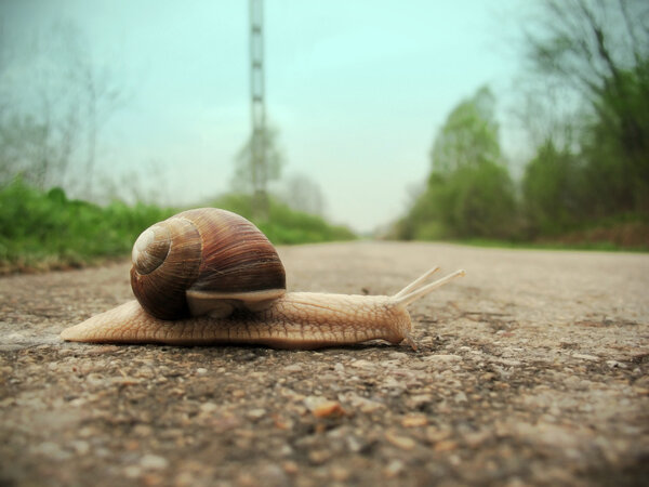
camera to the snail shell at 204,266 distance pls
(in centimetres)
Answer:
13.3 centimetres
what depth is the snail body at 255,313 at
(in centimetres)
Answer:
14.0 centimetres
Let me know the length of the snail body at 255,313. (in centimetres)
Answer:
10.4 centimetres
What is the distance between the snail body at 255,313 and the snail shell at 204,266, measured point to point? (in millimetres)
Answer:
19 millimetres
